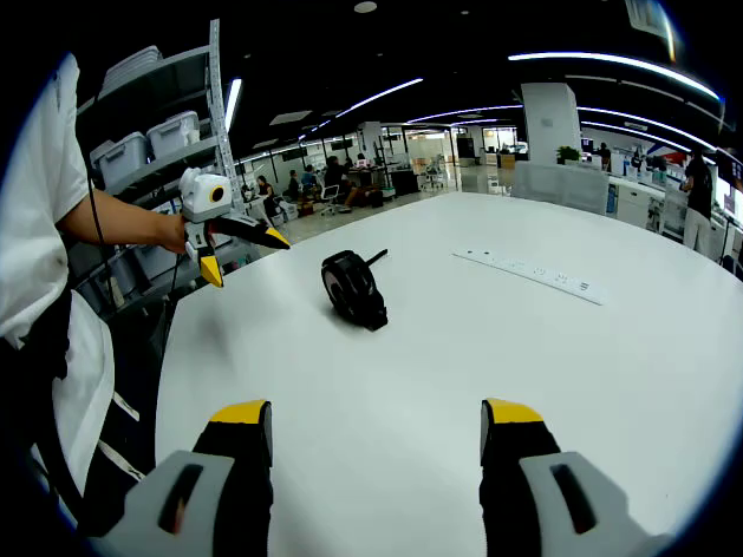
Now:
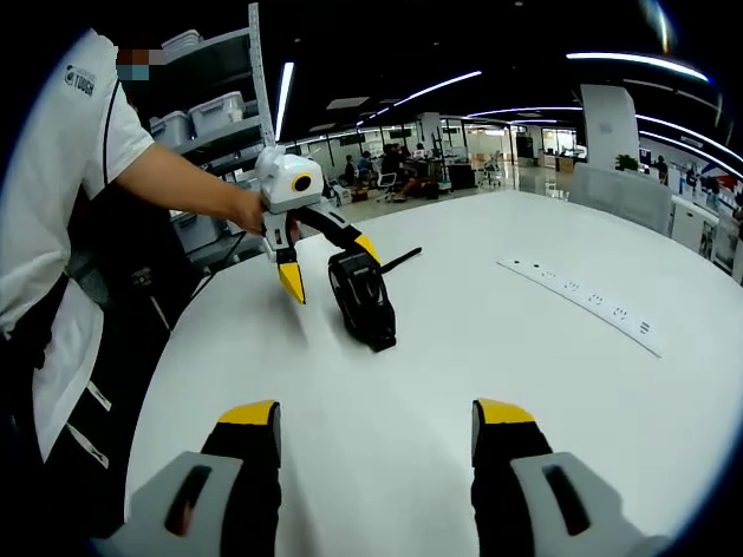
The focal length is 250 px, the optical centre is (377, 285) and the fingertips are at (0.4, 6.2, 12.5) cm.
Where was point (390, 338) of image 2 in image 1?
[383, 319]
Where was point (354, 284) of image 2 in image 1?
[351, 278]
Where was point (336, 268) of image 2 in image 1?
[332, 268]
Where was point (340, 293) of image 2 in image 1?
[337, 288]
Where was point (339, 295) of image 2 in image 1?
[334, 290]
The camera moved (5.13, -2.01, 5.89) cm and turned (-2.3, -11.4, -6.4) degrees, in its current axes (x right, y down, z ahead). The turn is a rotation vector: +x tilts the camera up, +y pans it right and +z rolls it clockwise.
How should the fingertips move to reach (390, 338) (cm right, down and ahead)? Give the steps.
Match in image 1: (383, 319)
Lens distortion: small
Without the rotation = (383, 319) rotated by (2.3, 11.4, 6.4) degrees = (430, 313)
Disparity in x = 430 - 390 = 40 px
Pixels from centre = 430 - 377 = 53 px
Depth = (focal length * move right - pixels from centre * move ahead) / disparity = (250 * 5.13 - 53 * 5.89) / 40 = (1282.5 - 312.17) / 40 = 970.33 / 40 = 24.3 cm
Right of the camera: about 1.2 cm
Down from the camera: about 5.3 cm
Offset = (right, down, depth) - fingertips = (1.2, 5.3, 24.3) - (0.4, 6.2, 12.5) = (0.8, -0.9, 11.8) cm
Between the fingers? no
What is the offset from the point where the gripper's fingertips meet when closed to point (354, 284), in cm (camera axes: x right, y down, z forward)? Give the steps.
Match in image 1: (351, 278)
Lens distortion: small
Without the rotation = (351, 278) rotated by (2.3, 11.4, 6.4) degrees = (402, 268)
Disparity in x = 402 - 354 = 48 px
Pixels from centre = 402 - 377 = 25 px
Depth = (focal length * move right - pixels from centre * move ahead) / disparity = (250 * 5.13 - 25 * 5.89) / 48 = (1282.5 - 147.25) / 48 = 1135.25 / 48 = 23.7 cm
Right of the camera = (x - centre x) * depth / focal length = (354 - 377) * 23.7 / 250 = -2.2 cm
Down from the camera = (y - centre y) * depth / focal length = (284 - 285) * 23.7 / 250 = -0.1 cm
Offset = (right, down, depth) - fingertips = (-2.2, -0.1, 23.7) - (0.4, 6.2, 12.5) = (-2.6, -6.3, 11.2) cm
Between the fingers? no
